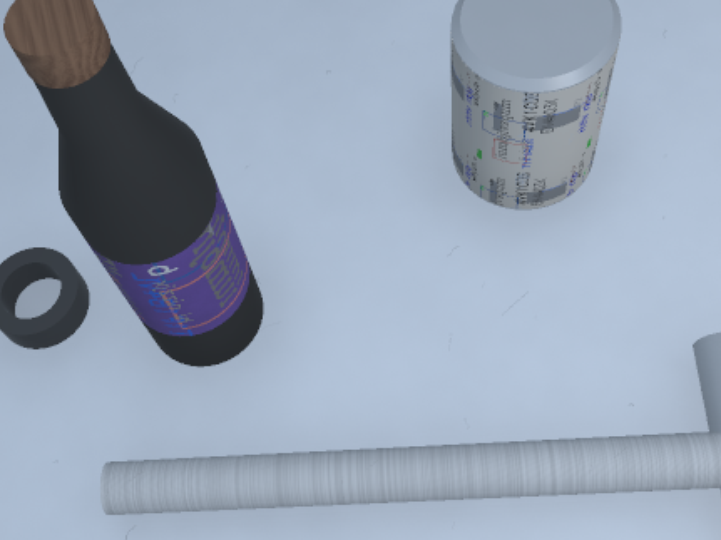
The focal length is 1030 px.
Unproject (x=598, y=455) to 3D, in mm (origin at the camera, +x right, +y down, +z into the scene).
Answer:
(103, 81, 454)

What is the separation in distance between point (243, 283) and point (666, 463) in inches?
8.03

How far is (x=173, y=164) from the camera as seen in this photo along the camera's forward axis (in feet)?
1.264

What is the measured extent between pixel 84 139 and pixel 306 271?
0.196 m

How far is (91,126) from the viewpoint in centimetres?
35.1

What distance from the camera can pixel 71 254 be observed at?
1.809ft

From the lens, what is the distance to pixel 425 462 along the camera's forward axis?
1.506 ft

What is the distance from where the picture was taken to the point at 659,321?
507 millimetres

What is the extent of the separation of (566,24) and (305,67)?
185 millimetres

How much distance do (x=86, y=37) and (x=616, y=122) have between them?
0.327m

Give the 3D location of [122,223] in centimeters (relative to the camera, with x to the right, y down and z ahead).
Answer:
(-9.0, -1.8, 38.7)

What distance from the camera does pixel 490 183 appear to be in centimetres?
52.1

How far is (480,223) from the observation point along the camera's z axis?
539 millimetres

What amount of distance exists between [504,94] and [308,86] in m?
0.167

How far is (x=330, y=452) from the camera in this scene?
18.51 inches

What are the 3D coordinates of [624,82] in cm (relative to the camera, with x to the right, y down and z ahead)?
(14.4, -10.2, 57.0)

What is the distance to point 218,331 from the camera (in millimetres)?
486

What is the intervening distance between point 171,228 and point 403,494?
161 mm
